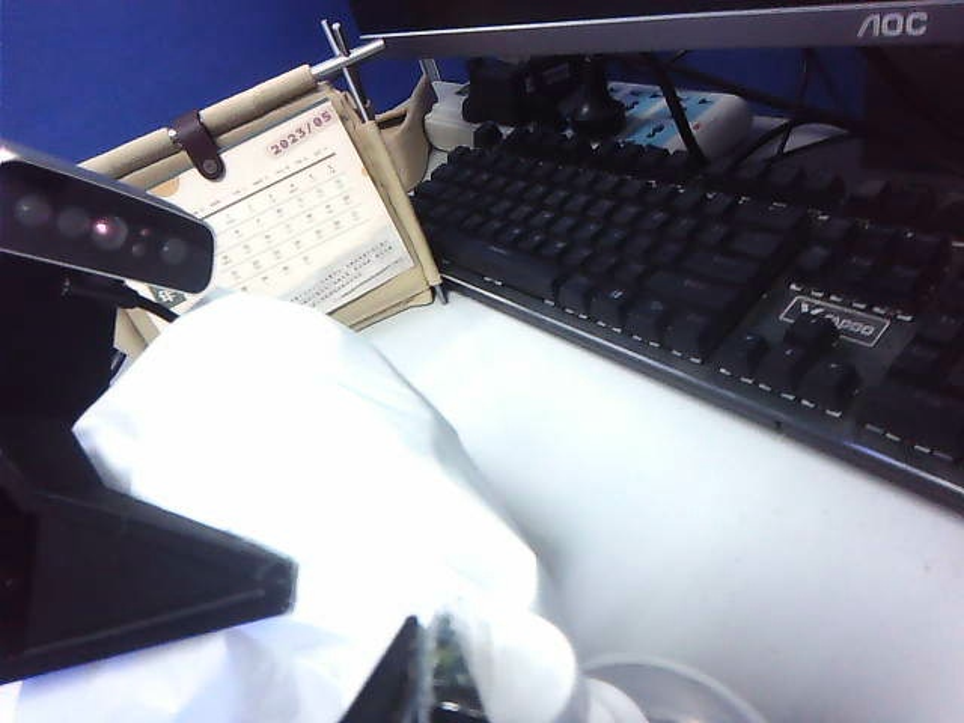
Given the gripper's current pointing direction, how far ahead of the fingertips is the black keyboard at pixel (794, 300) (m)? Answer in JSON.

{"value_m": 0.221}

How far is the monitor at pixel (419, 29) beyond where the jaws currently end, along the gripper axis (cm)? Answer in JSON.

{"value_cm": 37.8}

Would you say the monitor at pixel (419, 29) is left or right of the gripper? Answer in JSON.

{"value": "left"}

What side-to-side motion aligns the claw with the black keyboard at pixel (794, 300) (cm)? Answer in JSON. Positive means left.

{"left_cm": -14.2}

